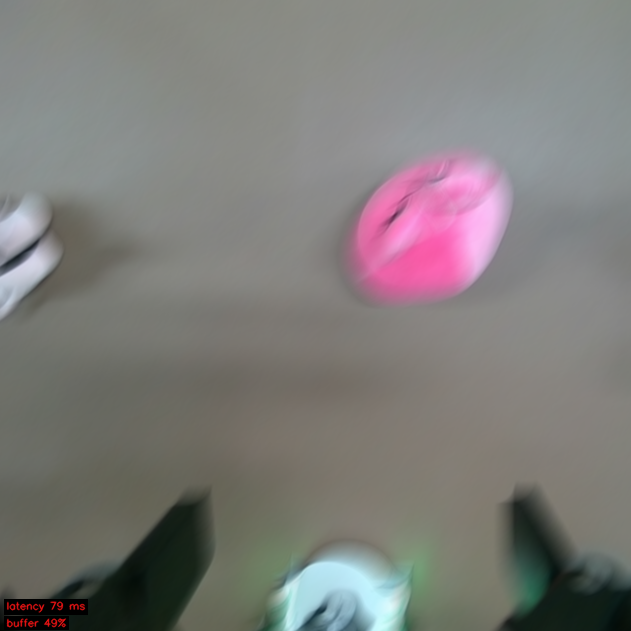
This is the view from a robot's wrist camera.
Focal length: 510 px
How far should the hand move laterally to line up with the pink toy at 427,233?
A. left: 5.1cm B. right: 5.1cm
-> B
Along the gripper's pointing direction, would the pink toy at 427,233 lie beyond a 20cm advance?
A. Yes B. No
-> A
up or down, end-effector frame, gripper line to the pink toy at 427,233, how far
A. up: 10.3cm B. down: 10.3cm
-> A
